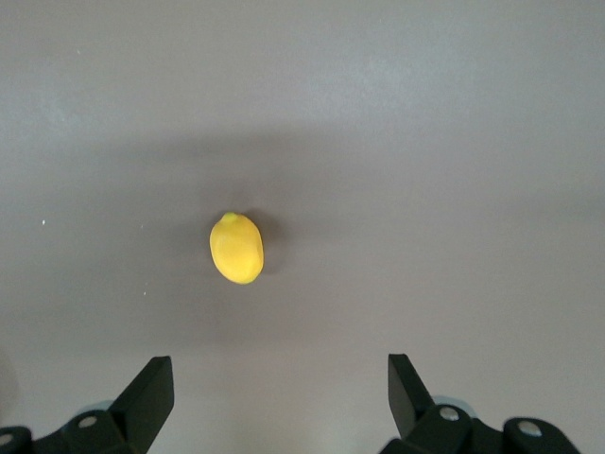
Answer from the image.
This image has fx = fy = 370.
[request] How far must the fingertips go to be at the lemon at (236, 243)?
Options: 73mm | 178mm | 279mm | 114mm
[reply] 279mm
